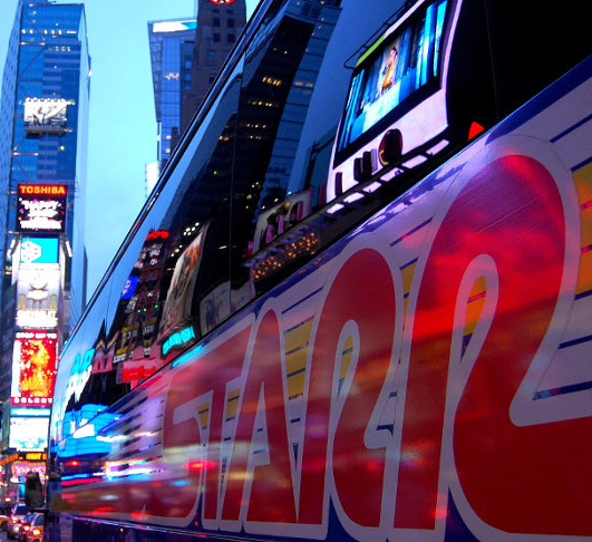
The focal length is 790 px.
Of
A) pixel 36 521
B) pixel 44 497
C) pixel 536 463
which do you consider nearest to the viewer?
pixel 536 463

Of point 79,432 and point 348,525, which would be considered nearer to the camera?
point 348,525

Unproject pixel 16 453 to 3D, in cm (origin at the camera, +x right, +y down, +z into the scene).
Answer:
(-2568, 1674, 7300)

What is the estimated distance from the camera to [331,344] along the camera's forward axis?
2662mm

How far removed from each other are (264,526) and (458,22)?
6.52 ft

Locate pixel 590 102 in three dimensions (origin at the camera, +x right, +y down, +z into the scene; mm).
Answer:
(630, -361, 1664)

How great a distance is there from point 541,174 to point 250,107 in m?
2.43

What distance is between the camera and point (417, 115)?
2295 millimetres

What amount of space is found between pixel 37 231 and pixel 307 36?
7328 cm

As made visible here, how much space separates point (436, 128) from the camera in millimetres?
2241

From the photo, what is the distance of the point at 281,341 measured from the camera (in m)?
3.06

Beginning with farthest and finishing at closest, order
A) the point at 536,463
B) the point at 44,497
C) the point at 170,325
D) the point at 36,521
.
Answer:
the point at 36,521
the point at 44,497
the point at 170,325
the point at 536,463

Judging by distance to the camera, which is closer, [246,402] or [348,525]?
[348,525]

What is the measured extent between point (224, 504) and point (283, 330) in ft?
3.18

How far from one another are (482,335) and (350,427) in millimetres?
717

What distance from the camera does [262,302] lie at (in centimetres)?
335

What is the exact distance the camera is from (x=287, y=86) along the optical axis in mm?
3516

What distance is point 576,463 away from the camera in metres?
1.56

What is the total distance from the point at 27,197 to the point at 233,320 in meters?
75.6

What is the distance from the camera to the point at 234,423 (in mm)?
3471

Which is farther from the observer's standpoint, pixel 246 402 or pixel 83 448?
pixel 83 448

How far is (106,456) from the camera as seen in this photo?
21.4 ft

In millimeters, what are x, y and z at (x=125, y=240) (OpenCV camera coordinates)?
(-1611, -290, 7497)
